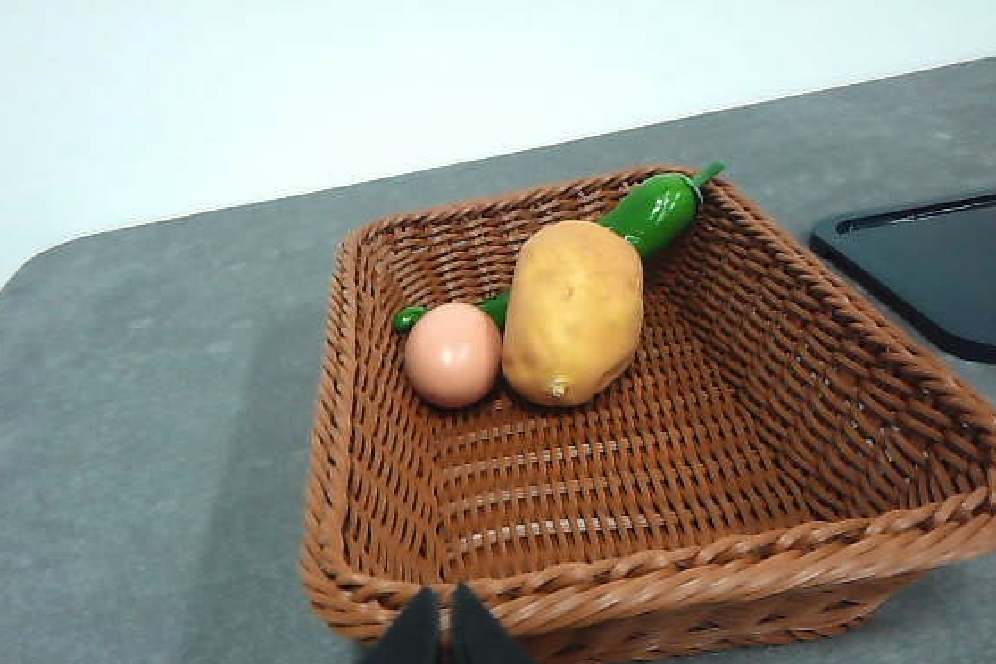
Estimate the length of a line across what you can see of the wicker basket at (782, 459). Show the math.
Physical span ≈ 19.1 cm
Edges: (313, 456), (950, 374)
Apparent span = √((950 - 313)² + (456 - 374)²) = 642 px
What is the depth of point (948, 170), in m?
0.521
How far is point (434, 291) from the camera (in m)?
0.440
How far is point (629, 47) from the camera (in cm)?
67.6
